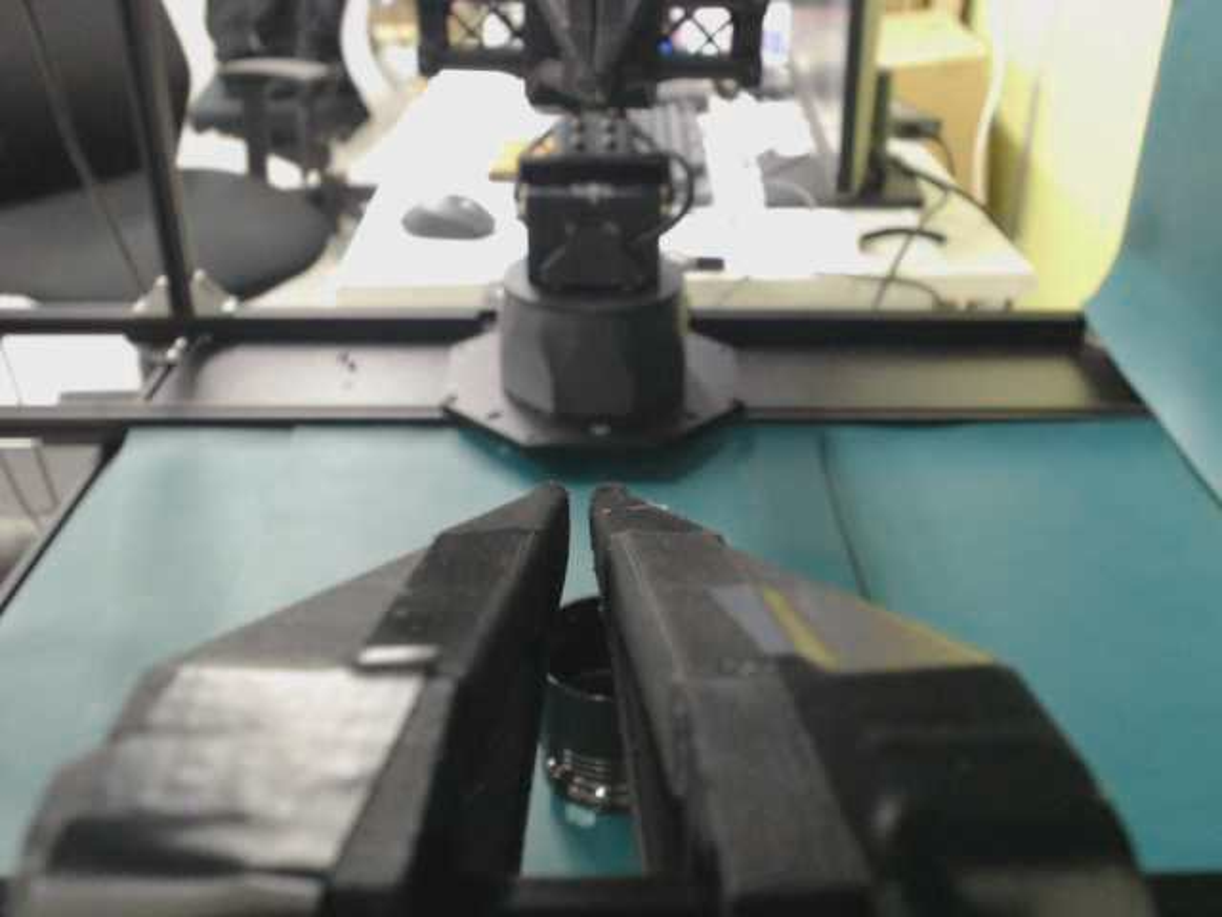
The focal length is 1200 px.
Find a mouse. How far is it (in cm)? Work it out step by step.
Location: (447, 218)
Edges: (403, 217), (493, 217)
Size in the image = 493 − 403 = 90 px
Real size ≈ 10.2 cm
Distance = focal length × real size / size in the image = 1200 × 10.2 / 90 = 136.0 cm
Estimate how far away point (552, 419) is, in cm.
79.0
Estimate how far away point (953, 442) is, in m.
0.812
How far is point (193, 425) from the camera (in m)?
0.814
